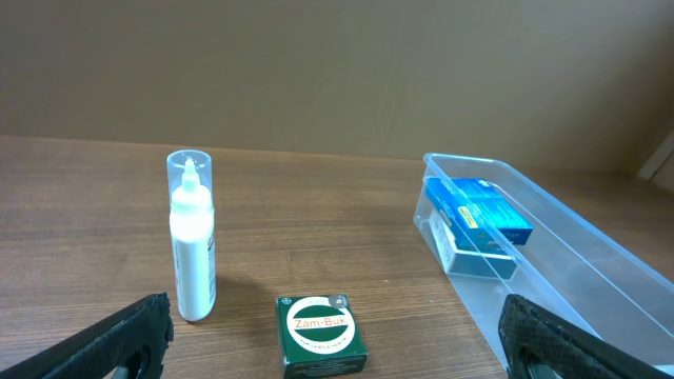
[request] Estimate the left/right move needed to align the gripper with the container at <579, 275>.
[reply] 10.1 in right
[request] Is the target, the small green Zam-Buk box at <323, 352>, left or right of where the fingers are?
[reply] left
[request] Teleop check: in the wrist view, should I jog up or down to line up with the small green Zam-Buk box at <323, 352>, and how far?
[reply] 5.9 in down
[request] Is the container at <579, 275> still farther away than 6 in along the line the tool tip is pointing?
[reply] yes
[request] Project the fingertip-to-small green Zam-Buk box at <323, 352> vector onto the approach axis: how long is it?
[reply] approx. 4.2 in
